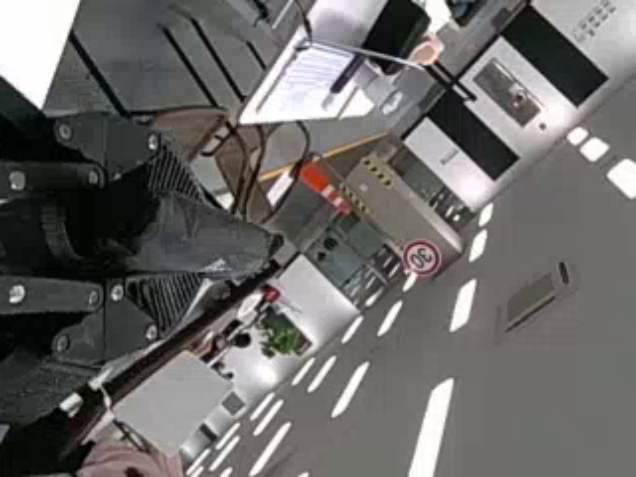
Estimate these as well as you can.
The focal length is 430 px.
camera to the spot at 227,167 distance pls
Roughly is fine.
Approx. 203 centimeters

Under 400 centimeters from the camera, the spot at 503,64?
No

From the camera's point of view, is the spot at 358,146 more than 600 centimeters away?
Yes

